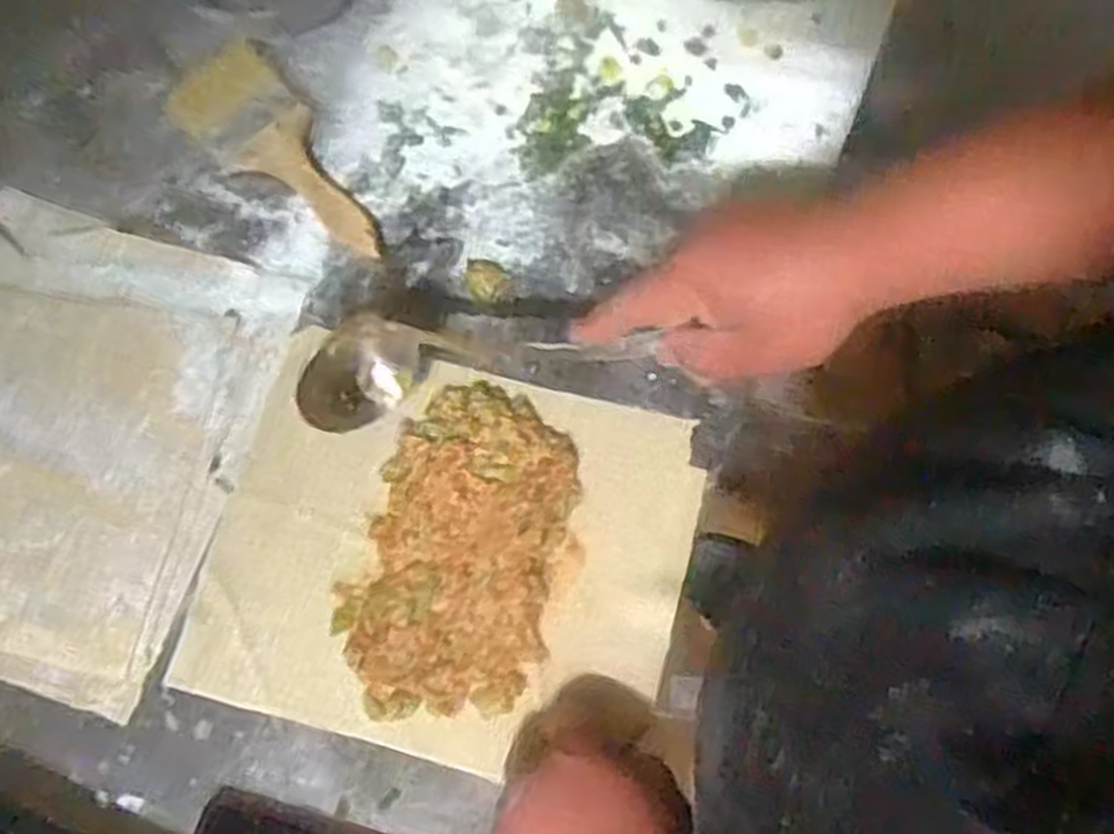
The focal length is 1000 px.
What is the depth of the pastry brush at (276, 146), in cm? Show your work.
Edges: (193, 67), (382, 256)
Actual size across the line of sight ~ 18.4 cm
Size in pixels = sqrt((382 - 193)**2 + (256 - 67)**2) = 267 px
Distance = focal length * actual size / size in pixels = 1000 * 18.4 / 267 = 68.9 cm
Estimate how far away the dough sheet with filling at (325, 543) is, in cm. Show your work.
Edges: (228, 495), (673, 625)
Actual size across the line of sight ~ 26.9 cm
Size in pixels = sqrt((673 - 228)**2 + (625 - 495)**2) = 464 px
Distance = focal length * actual size / size in pixels = 1000 * 26.9 / 464 = 58.0 cm
